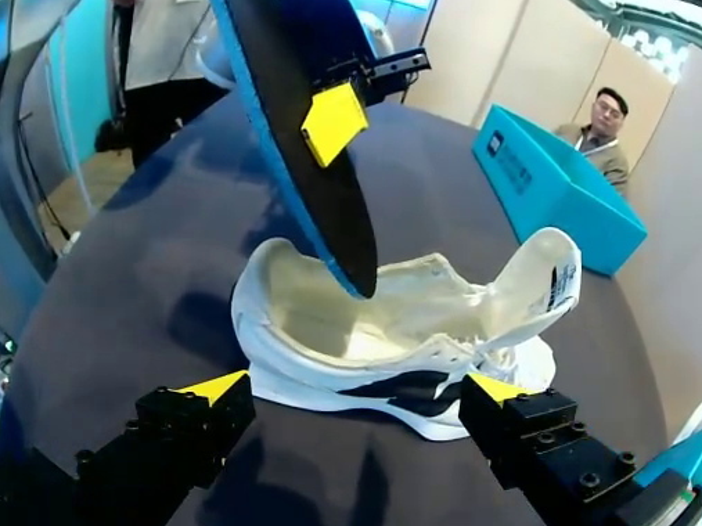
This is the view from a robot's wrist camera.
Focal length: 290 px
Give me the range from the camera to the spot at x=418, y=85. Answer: About 168.1 centimetres from the camera.
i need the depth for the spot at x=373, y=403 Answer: Looks like 19.9 centimetres.
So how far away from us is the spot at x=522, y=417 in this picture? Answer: 5.9 centimetres from the camera.
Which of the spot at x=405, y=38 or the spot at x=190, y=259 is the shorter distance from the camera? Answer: The spot at x=190, y=259 is closer.
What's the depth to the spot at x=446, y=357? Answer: Roughly 15.0 centimetres from the viewpoint.
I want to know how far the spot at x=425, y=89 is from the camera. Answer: The depth is 170.3 centimetres.
